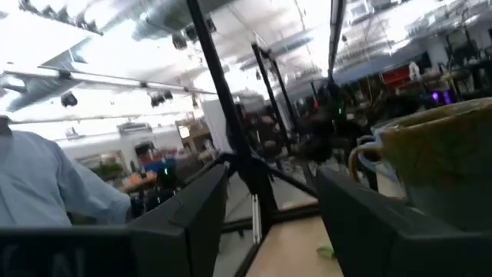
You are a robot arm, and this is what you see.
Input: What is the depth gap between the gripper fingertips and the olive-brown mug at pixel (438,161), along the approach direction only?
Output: The remaining forward travel before the fingers are even with the olive-brown mug at pixel (438,161) is 4.1 in.
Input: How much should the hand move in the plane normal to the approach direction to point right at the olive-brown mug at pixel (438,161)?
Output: In the gripper's own frame, pointing the fingers straight at the olive-brown mug at pixel (438,161) calls for a shift of 6.3 in to the right and 1.6 in down.
